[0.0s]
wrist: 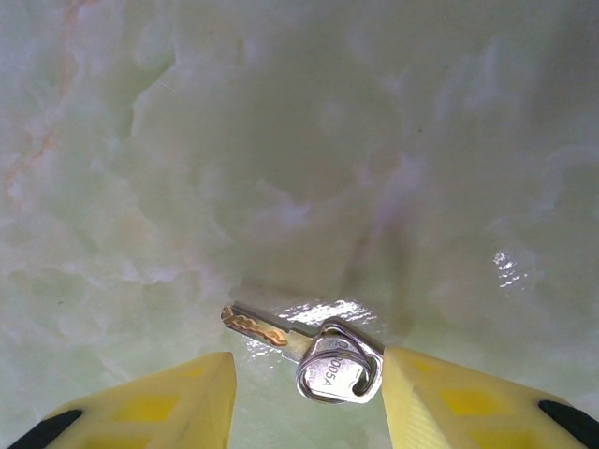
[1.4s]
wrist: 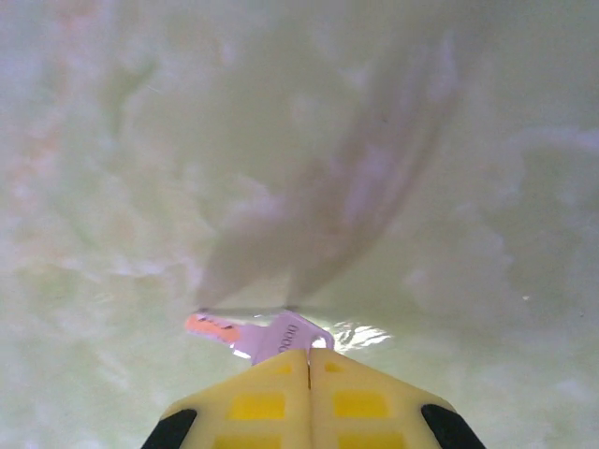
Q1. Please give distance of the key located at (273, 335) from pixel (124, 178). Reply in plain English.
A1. As the crow flies, the key located at (273, 335) to pixel (124, 178) is 7.1 centimetres.

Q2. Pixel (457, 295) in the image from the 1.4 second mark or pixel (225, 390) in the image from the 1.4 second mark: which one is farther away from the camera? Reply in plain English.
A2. Of pixel (457, 295) in the image from the 1.4 second mark and pixel (225, 390) in the image from the 1.4 second mark, the camera is farther from pixel (457, 295) in the image from the 1.4 second mark.

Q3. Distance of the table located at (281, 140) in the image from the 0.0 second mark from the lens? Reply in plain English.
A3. The z-distance from the camera to the table located at (281, 140) in the image from the 0.0 second mark is 9.8 centimetres.

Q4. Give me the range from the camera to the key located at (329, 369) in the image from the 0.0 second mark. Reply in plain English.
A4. From where the picture was taken, the key located at (329, 369) in the image from the 0.0 second mark is about 11.1 centimetres away.

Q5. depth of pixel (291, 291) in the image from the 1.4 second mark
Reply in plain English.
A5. Pixel (291, 291) in the image from the 1.4 second mark appears at a camera distance of 11.3 centimetres.

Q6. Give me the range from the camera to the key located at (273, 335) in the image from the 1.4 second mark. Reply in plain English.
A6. The camera is separated from the key located at (273, 335) in the image from the 1.4 second mark by 11.4 centimetres.

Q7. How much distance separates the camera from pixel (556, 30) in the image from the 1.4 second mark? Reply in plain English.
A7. The camera sees pixel (556, 30) in the image from the 1.4 second mark at a depth of 7.8 centimetres.

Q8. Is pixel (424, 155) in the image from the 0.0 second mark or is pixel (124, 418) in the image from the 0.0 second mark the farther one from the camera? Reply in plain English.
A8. Given pixel (424, 155) in the image from the 0.0 second mark and pixel (124, 418) in the image from the 0.0 second mark, the farther one from the lens is pixel (424, 155) in the image from the 0.0 second mark.

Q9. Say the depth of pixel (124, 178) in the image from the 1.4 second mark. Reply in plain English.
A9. Pixel (124, 178) in the image from the 1.4 second mark sits 12.1 centimetres from the camera.

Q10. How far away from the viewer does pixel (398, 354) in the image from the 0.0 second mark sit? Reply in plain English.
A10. The range from the camera to pixel (398, 354) in the image from the 0.0 second mark is 8.5 centimetres.

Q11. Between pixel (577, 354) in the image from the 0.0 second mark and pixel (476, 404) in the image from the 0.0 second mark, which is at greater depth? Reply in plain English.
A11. Comparing pixel (577, 354) in the image from the 0.0 second mark with pixel (476, 404) in the image from the 0.0 second mark, the object at greater depth is pixel (577, 354) in the image from the 0.0 second mark.

